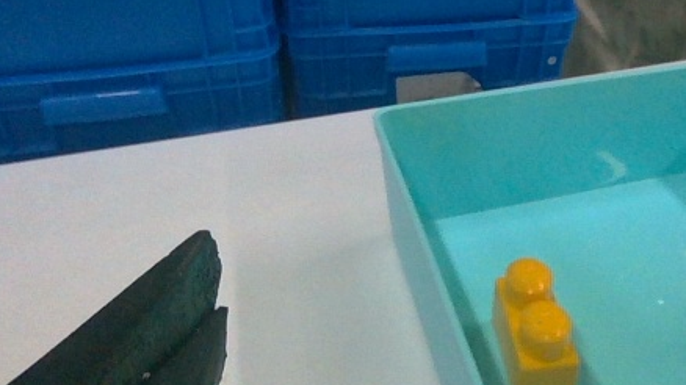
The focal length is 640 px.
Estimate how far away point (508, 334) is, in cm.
33.6
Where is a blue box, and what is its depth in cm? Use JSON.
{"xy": [345, 72], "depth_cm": 66.9}
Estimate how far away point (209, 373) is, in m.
0.098
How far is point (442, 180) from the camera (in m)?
0.451
